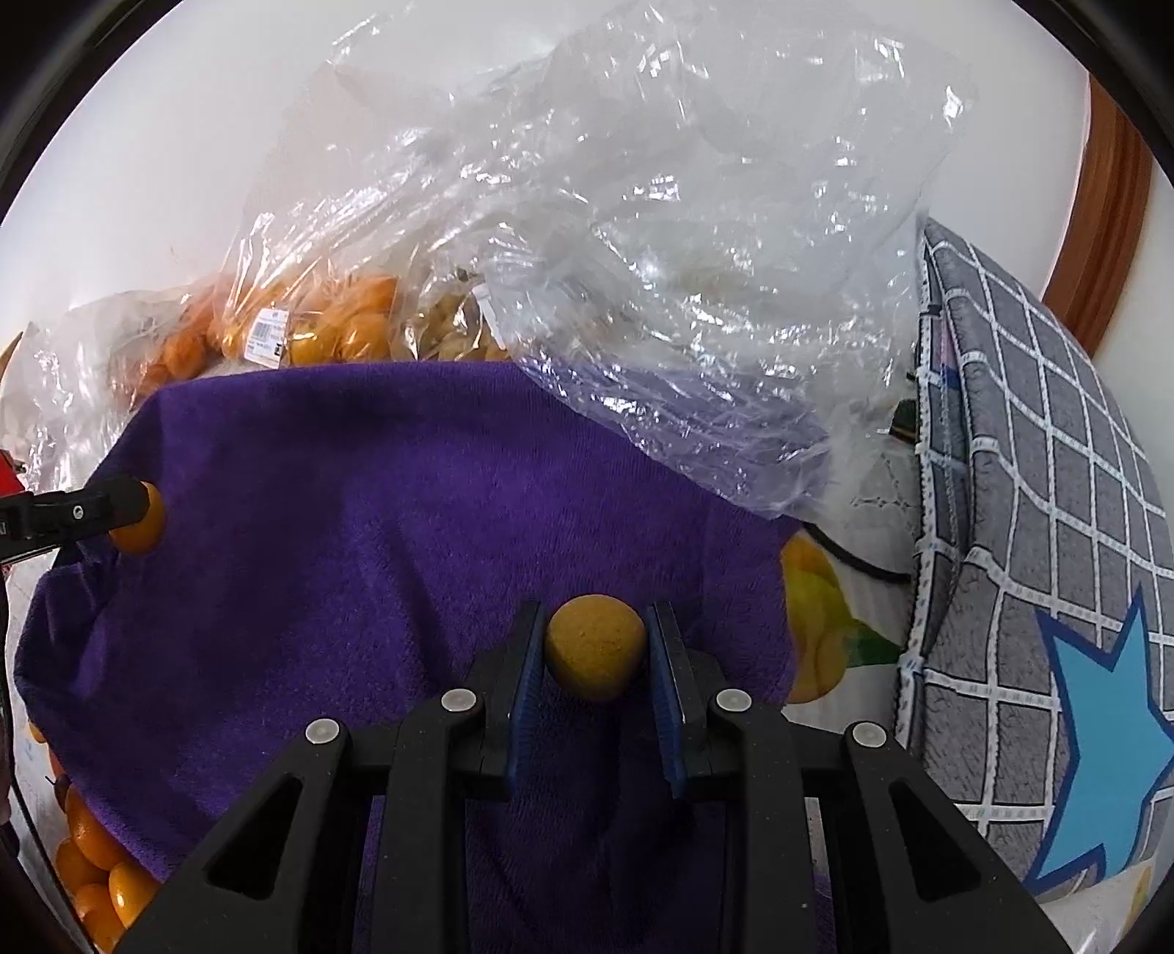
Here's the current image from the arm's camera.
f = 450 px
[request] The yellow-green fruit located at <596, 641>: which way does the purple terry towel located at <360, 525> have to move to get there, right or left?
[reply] Right
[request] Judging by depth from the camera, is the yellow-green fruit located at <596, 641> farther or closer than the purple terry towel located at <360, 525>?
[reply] Closer
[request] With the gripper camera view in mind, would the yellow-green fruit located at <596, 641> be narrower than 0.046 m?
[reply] Yes
